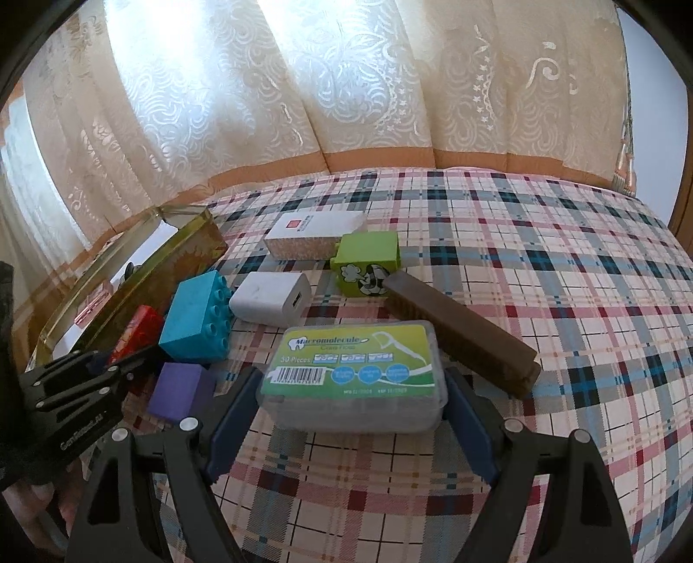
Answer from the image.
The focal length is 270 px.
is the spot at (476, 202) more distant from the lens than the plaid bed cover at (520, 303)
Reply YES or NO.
YES
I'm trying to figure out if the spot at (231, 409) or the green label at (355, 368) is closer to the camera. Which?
The spot at (231, 409)
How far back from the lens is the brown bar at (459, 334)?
12.1cm
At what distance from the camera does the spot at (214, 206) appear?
36.7cm
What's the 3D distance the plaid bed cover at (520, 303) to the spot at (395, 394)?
11.6cm
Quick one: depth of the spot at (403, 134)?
28.3cm
